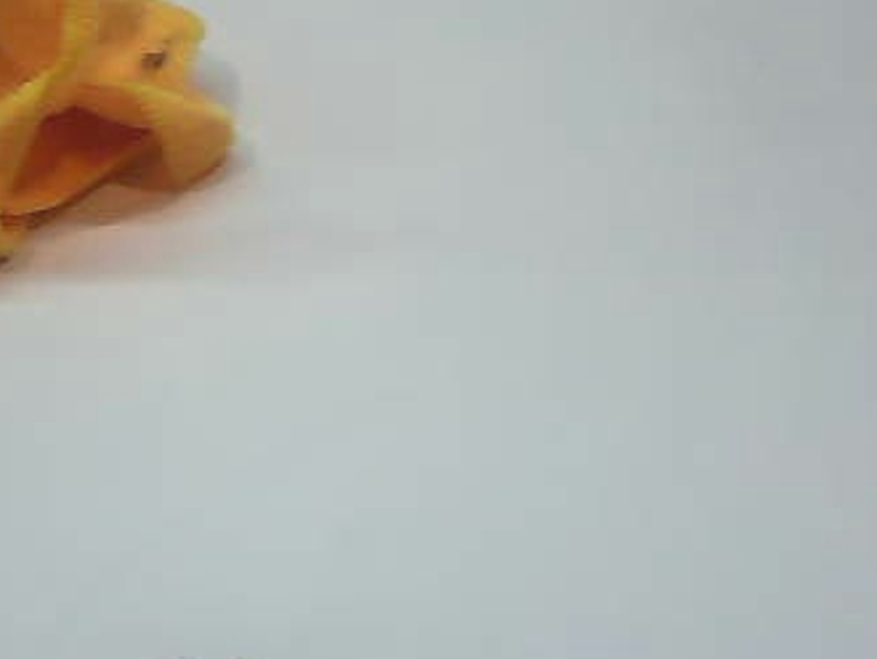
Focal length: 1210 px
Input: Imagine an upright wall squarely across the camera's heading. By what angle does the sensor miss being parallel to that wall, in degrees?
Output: About 42°.
